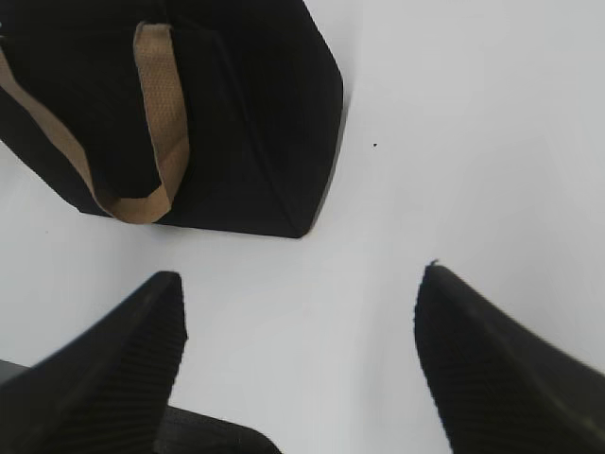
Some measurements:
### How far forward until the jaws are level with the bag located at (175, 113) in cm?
I'd say 20.0 cm.

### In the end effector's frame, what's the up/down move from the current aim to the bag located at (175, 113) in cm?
Should be 0.6 cm up.

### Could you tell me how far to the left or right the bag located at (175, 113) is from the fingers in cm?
I'd say 7.6 cm to the left.

